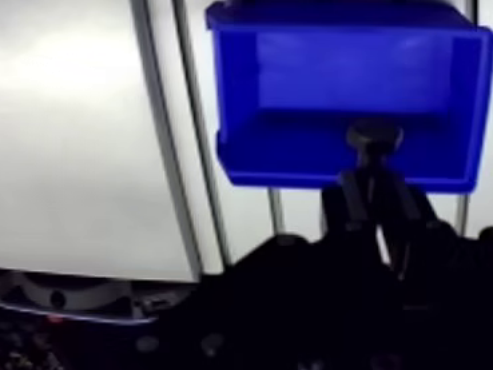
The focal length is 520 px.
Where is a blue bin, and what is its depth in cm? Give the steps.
Pixel: (327, 64)
Edges: (217, 91), (488, 100)
Apparent size = √((488 − 217)² + (100 − 91)²) = 271 px
Real size ≈ 17.0 cm
Distance = focal length × real size ÷ apparent size = 520 × 17.0 ÷ 271 = 32.6 cm
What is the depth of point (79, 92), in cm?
37.0
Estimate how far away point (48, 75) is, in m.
0.366
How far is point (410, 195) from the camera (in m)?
0.157
